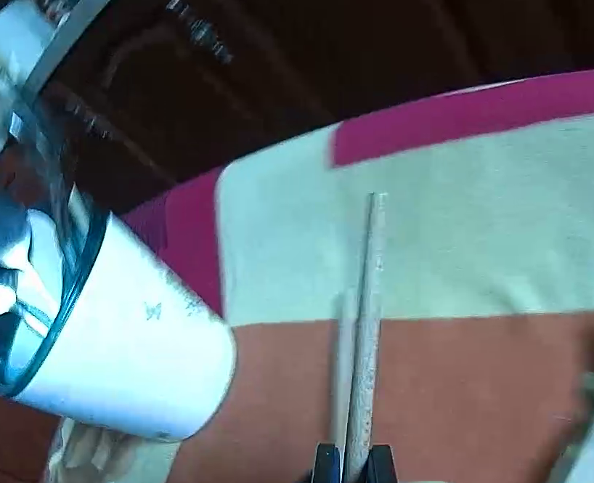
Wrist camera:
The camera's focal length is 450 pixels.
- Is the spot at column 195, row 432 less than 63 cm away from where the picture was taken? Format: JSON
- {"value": true}
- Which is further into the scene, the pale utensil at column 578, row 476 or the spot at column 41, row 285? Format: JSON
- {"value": "spot at column 41, row 285"}
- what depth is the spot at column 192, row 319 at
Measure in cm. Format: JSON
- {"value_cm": 25.0}
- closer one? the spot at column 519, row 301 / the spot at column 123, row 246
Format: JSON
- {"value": "spot at column 519, row 301"}
